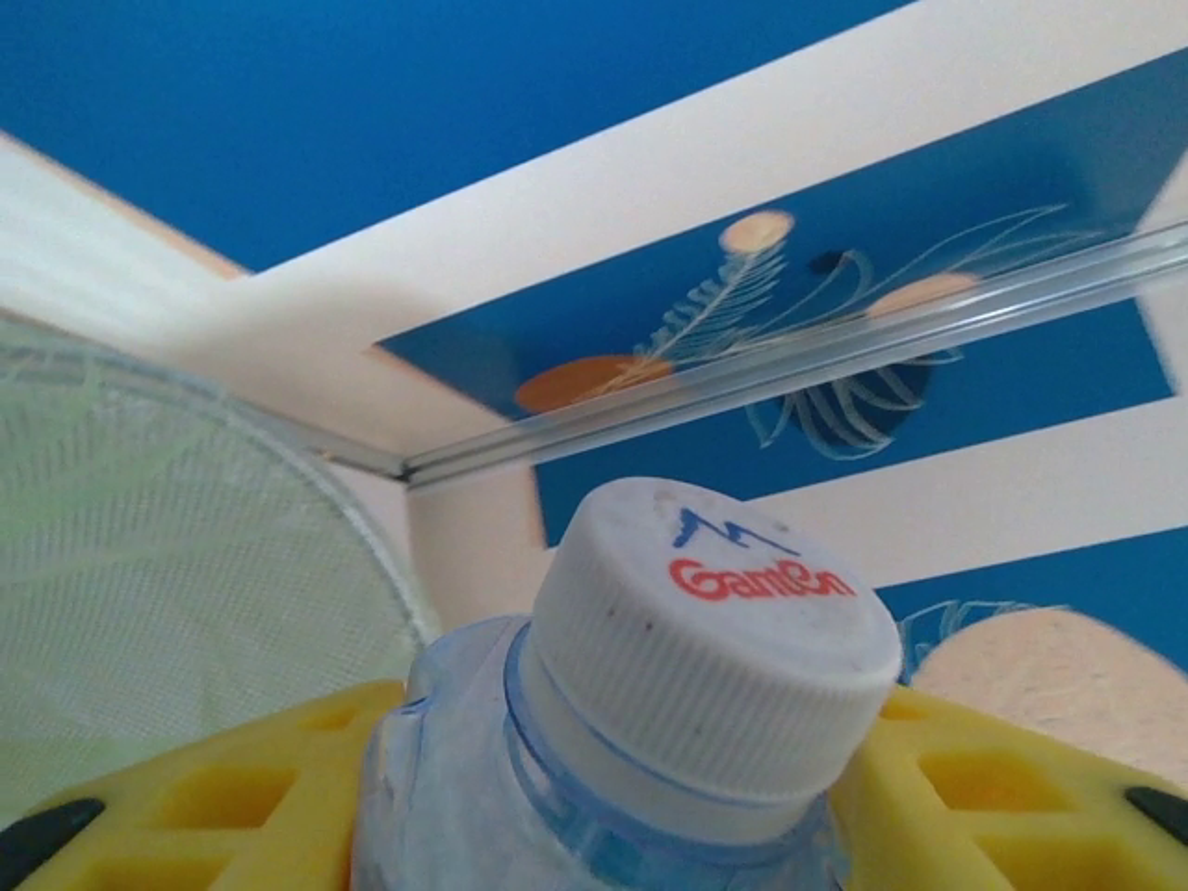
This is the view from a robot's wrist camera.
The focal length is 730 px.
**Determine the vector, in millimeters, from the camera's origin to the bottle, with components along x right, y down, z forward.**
(5, 25, 62)

